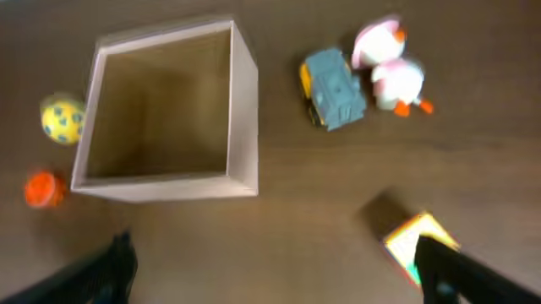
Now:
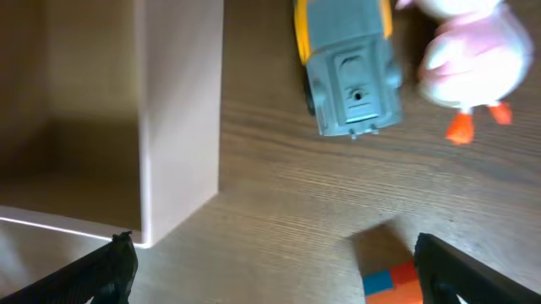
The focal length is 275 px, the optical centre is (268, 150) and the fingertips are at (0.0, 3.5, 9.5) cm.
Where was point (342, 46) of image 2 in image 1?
[327, 71]
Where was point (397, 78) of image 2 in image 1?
[358, 83]
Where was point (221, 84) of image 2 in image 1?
[258, 118]
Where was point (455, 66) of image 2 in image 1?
[386, 78]
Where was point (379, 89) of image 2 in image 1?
[349, 87]
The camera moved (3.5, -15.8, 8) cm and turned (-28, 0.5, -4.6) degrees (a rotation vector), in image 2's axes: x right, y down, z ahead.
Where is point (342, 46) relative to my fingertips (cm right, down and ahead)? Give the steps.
Same point in image 1: (327, 71)
Lens distortion: small
Without the rotation = (327, 71) rotated by (28, -0.5, 4.6) degrees = (358, -107)
Parallax in y = -107 - 46 = -153 px
Pixels from centre = -107 - 150 = -257 px
Depth = (focal length · move down - pixels from centre · move ahead) / parallax = (275 · (-15.8) - (-257) · 8) / (-153) = (-4345 - (-2056)) / (-153) = -2289 / (-153) = 15.0 cm
Right of the camera = (x - centre x) · depth / focal length = (342 - 268) · 15.0 / 275 = 4.0 cm
Down from the camera = (y - centre y) · depth / focal length = (46 - 150) · 15.0 / 275 = -5.7 cm
From the fingertips = (right, down, depth) - fingertips = (4.0, -5.7, 15.0) - (0.0, 3.5, 9.5) = (4.0, -9.2, 5.5) cm
Between the fingers? no
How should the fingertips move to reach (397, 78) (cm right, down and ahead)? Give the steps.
Same point in image 1: (358, 83)
Lens distortion: small
Without the rotation = (358, 83) rotated by (28, -0.5, 4.6) degrees = (394, -83)
Parallax in y = -83 - 78 = -161 px
Pixels from centre = -83 - 150 = -233 px
Depth = (focal length · move down - pixels from centre · move ahead) / parallax = (275 · (-15.8) - (-233) · 8) / (-161) = (-4345 - (-1864)) / (-161) = -2481 / (-161) = 15.4 cm
Right of the camera = (x - centre x) · depth / focal length = (397 - 268) · 15.4 / 275 = 7.2 cm
Down from the camera = (y - centre y) · depth / focal length = (78 - 150) · 15.4 / 275 = -4.0 cm
From the fingertips = (right, down, depth) - fingertips = (7.2, -4.0, 15.4) - (0.0, 3.5, 9.5) = (7.2, -7.5, 5.9) cm
Between the fingers? no
